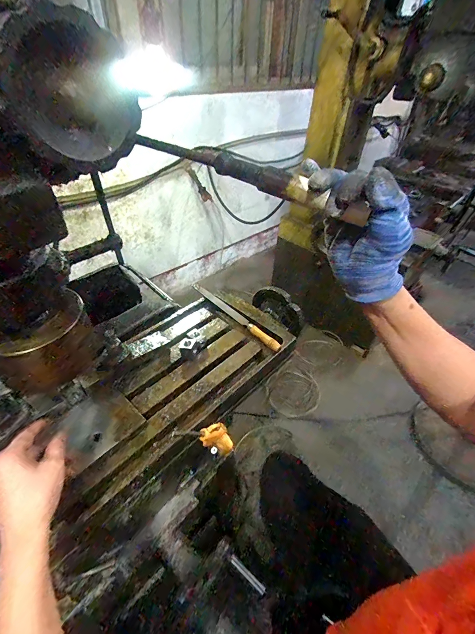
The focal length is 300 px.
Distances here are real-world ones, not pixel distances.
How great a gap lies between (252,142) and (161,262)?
1018mm

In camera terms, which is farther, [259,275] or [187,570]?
[259,275]

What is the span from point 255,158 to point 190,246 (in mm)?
818

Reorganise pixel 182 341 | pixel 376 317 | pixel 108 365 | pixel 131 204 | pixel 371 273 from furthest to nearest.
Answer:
1. pixel 131 204
2. pixel 182 341
3. pixel 108 365
4. pixel 376 317
5. pixel 371 273

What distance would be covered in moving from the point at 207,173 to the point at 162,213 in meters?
0.370

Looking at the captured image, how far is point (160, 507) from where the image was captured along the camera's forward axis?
1.737ft

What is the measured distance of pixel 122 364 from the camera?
0.531m

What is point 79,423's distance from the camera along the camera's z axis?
452 millimetres

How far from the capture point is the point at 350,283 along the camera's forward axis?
0.985ft

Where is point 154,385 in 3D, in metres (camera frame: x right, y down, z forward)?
(-0.144, 0.120, 0.528)

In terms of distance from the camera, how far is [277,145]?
2047 mm

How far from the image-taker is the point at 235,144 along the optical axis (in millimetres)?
2042

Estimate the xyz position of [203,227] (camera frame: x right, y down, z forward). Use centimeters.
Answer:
(-22.3, -59.4, 200.5)

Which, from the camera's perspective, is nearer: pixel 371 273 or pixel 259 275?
pixel 371 273

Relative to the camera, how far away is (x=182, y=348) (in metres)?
0.571

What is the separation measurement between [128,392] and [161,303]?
0.236m

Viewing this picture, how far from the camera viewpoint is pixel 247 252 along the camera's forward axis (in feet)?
8.702

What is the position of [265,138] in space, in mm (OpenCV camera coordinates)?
(187, -1178, 2004)

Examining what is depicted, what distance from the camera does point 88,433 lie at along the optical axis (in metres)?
0.445

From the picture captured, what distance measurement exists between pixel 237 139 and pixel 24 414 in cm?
209.8

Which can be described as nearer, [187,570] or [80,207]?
[187,570]

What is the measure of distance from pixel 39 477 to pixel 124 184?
1541 mm

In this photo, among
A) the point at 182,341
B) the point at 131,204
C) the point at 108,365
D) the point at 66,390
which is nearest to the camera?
the point at 66,390
